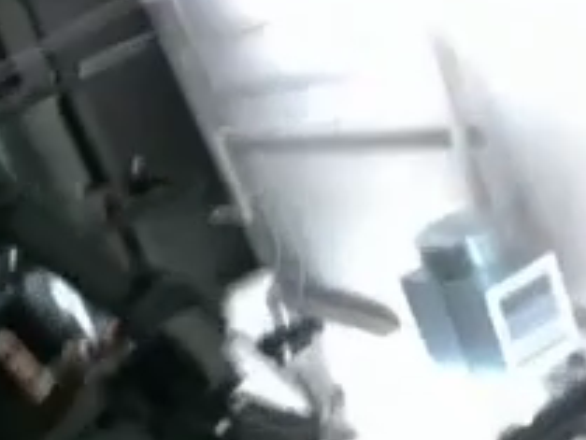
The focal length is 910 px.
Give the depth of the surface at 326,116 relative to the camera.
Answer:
4035 mm from the camera.
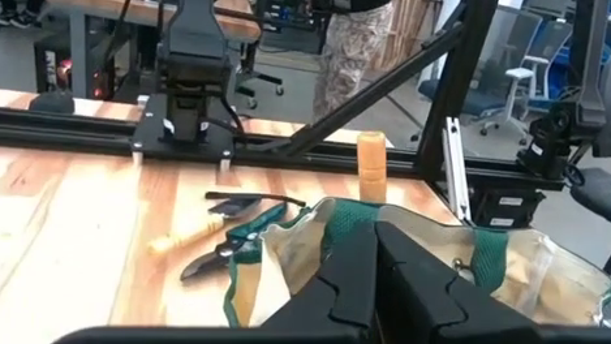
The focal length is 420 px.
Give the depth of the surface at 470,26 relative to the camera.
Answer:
571 mm from the camera.
